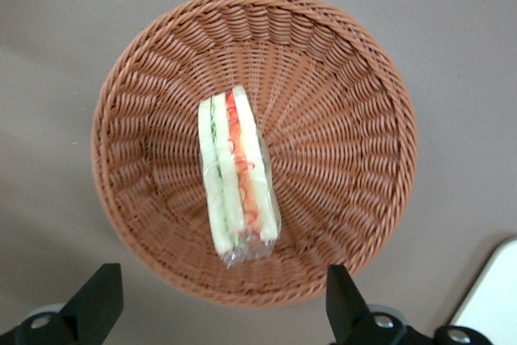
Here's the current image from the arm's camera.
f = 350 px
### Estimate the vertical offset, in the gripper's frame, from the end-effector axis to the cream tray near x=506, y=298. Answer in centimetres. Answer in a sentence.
For the arm to point straight at the cream tray near x=506, y=298, its up/down shift in the tool frame is 14.3 centimetres down.

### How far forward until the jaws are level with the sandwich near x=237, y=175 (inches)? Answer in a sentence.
In the pointing direction, the distance still to close between the jaws and the sandwich near x=237, y=175 is 4.6 inches.

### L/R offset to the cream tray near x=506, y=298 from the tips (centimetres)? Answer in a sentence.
Taken left-right from the claw, the cream tray near x=506, y=298 is located 30.2 centimetres to the right.

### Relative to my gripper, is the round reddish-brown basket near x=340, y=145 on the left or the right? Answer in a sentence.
Aligning the TCP with the round reddish-brown basket near x=340, y=145 requires a shift to the right.

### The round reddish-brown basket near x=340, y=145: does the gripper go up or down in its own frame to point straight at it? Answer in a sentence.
In the gripper's frame, pointing straight at the round reddish-brown basket near x=340, y=145 requires the gripper to move up.

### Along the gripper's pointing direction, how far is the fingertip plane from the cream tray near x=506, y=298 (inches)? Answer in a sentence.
The approach depth from the fingertips to the cream tray near x=506, y=298 is about 8.2 inches.

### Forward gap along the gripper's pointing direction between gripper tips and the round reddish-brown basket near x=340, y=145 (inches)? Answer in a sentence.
Ignoring sideways offset, the round reddish-brown basket near x=340, y=145 is ahead of the fingertips along the approach axis by 7.7 inches.

